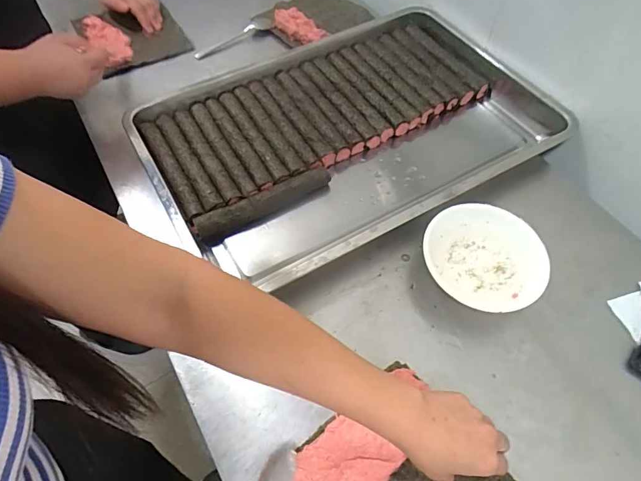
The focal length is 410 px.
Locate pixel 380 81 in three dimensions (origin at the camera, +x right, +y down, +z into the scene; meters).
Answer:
(0.098, -0.261, 0.688)

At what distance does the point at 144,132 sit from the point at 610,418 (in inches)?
27.35

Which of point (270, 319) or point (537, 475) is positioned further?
point (537, 475)

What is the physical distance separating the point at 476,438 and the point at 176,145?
53.4cm

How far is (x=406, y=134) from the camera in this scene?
0.664 m

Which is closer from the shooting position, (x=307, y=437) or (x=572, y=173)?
(x=307, y=437)

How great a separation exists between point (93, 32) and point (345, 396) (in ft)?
2.685

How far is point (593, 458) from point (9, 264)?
0.528 meters

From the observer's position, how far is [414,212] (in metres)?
0.527

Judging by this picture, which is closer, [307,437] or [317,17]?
[307,437]

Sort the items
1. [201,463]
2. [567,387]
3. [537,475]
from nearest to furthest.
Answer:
1. [537,475]
2. [567,387]
3. [201,463]

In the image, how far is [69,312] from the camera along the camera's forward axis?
229mm

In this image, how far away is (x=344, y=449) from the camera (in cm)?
41.7

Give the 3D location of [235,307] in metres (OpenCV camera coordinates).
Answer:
(-0.060, 0.047, 0.286)

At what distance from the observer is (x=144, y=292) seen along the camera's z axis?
25.0 cm

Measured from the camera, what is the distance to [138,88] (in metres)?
0.736

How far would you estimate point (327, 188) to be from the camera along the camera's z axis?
0.613 meters

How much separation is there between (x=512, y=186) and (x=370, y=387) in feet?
1.398

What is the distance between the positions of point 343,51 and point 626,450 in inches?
26.48

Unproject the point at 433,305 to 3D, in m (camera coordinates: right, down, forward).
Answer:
(0.138, 0.080, 0.510)

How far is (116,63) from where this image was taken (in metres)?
0.744

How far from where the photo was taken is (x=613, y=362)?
1.586ft

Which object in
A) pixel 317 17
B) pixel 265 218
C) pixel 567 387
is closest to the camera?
pixel 567 387
